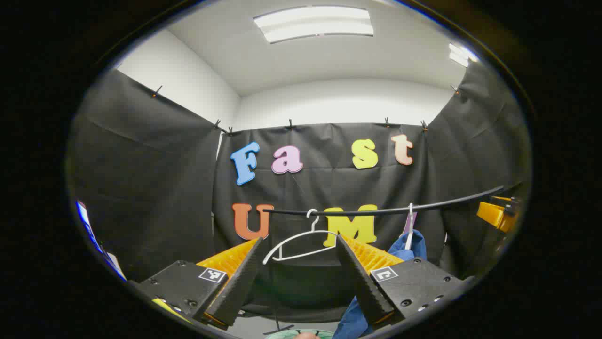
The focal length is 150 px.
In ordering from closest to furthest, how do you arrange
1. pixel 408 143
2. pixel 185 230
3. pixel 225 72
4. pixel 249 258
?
pixel 249 258
pixel 185 230
pixel 408 143
pixel 225 72

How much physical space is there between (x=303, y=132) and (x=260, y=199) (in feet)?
1.929

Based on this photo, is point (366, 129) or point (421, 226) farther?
point (366, 129)

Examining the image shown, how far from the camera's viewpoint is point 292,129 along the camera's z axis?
3.405 ft

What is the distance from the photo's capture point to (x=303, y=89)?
1657 millimetres

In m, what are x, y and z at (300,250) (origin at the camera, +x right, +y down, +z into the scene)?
(0.000, 0.520, 0.756)

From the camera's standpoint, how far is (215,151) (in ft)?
3.222

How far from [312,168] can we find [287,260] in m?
0.654

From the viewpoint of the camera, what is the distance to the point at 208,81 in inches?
47.55

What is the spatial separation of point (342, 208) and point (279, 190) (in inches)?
15.67

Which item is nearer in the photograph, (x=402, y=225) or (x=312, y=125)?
(x=402, y=225)

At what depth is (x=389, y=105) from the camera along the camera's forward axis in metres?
1.244

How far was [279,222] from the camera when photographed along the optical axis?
0.844m

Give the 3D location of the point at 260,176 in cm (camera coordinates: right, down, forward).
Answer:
(-26.5, 4.0, 95.3)

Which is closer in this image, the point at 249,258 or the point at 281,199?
the point at 249,258

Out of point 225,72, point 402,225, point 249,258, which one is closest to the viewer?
point 249,258

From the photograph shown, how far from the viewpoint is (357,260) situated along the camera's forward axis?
0.082 m

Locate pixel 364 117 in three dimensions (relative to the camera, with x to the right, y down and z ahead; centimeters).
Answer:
(63.7, -61.4, 129.6)

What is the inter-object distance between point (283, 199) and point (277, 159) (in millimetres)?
296

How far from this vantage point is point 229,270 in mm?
72

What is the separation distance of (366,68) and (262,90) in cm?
149.1

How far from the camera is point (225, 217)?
2.875ft

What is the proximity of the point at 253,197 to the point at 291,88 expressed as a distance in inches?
65.56
